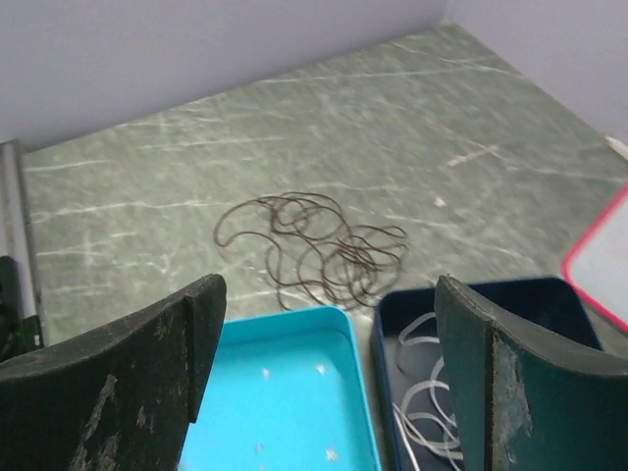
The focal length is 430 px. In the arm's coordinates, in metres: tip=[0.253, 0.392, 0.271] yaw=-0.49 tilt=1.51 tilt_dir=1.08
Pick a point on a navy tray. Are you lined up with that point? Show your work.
Navy tray: at (541, 298)
Going straight down, the gripper lands at: (331, 441)
Gap right in the image ≈ 0.203 m
Gap up in the image ≈ 0.124 m
Image right, in the arm's axes = (cos(yaw), sin(yaw)) = (cos(-0.49), sin(-0.49)) = (0.882, -0.471)
Image up, in the arm's axes = (-sin(yaw), cos(yaw)) = (0.471, 0.882)
Move = gap right × image right + gap up × image up = 0.203 × (0.882, -0.471) + 0.124 × (0.471, 0.882) = (0.237, 0.014) m
Target = tip + move = (0.253, 0.392) + (0.237, 0.014) = (0.490, 0.406) m
Length of the move = √(0.237² + 0.014²) = 0.237 m
Lined up (within 0.02 m)? 0.237 ≥ 0.02, so no
